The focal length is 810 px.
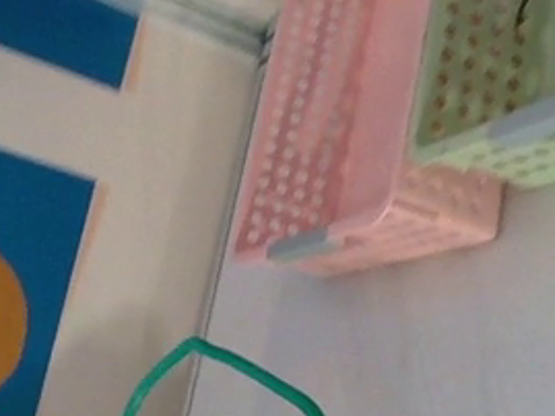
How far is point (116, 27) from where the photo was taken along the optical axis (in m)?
0.950

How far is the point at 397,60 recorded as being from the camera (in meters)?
0.643

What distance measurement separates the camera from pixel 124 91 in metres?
0.939

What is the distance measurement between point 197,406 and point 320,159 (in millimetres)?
297

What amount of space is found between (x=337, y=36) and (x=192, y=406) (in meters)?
0.384

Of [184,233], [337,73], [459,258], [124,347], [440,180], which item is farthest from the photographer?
[184,233]

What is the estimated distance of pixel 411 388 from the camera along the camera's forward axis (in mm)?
500

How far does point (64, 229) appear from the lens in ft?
2.873

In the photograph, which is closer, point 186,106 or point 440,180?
point 440,180

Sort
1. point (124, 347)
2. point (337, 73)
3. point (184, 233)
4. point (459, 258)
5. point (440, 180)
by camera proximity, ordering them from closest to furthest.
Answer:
1. point (440, 180)
2. point (459, 258)
3. point (337, 73)
4. point (124, 347)
5. point (184, 233)

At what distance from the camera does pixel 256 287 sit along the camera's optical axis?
754mm

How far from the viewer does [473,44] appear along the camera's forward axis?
472 millimetres

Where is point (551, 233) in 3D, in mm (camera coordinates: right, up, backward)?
(147, -14, -439)

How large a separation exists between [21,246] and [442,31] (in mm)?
549

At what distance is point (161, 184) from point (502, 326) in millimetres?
562

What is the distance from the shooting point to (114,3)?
3.122ft

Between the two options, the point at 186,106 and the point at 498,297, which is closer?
the point at 498,297

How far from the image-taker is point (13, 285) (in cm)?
83.9

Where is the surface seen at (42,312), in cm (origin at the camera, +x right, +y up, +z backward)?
(-24.9, -11.1, -84.7)

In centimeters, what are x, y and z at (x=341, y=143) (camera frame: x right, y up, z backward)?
(5.2, 5.1, -66.7)

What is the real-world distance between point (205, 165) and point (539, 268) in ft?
1.914

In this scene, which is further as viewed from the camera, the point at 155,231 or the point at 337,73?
the point at 155,231

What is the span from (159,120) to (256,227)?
14.64 inches
